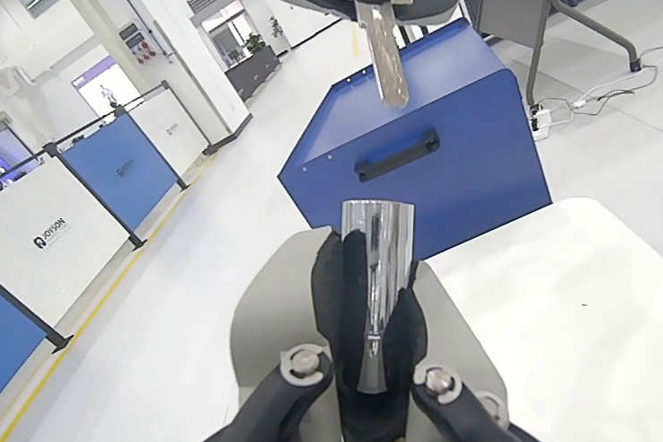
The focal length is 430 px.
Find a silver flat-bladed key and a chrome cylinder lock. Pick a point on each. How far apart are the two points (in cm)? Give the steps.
Silver flat-bladed key: pixel (384, 54), depth ≈ 12.1 cm
Chrome cylinder lock: pixel (379, 260), depth ≈ 11.2 cm
Gap in the image plane ≈ 5.9 cm
Depth gap = 12.1 - 11.2 = 0.9 cm
Total distance = sqrt(gap in the image plane^2 + depth gap^2) = sqrt(5.9^2 + 0.9^2) = 6.0 cm
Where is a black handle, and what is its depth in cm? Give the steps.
Pixel: (419, 152)
Edges: (357, 174), (438, 138)
Size in pixels = sqrt((438 - 357)^2 + (174 - 138)^2) = 89 px
Real size ≈ 13.9 cm
Depth = focal length * real size / size in pixels = 430 * 13.9 / 89 = 67.2 cm
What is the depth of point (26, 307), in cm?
294.4
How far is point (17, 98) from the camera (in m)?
5.60
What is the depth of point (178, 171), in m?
5.18
